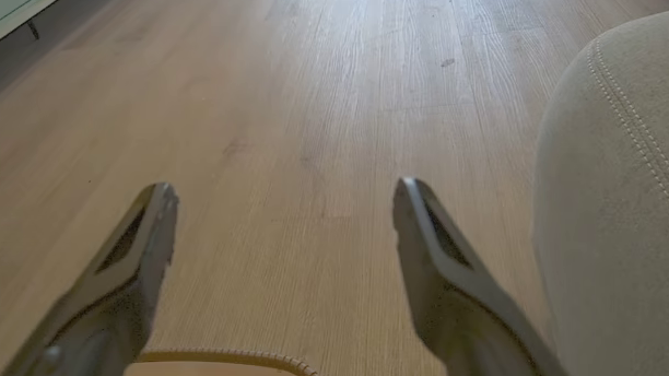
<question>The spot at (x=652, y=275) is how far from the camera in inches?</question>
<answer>about 12.2 inches</answer>
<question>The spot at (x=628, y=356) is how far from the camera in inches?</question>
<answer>about 13.0 inches</answer>
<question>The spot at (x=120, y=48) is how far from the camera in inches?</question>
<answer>about 62.5 inches</answer>
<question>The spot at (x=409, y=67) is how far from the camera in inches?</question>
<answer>about 45.8 inches</answer>
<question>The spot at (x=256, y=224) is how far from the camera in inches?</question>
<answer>about 34.0 inches</answer>
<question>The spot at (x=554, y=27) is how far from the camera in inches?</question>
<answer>about 46.0 inches</answer>
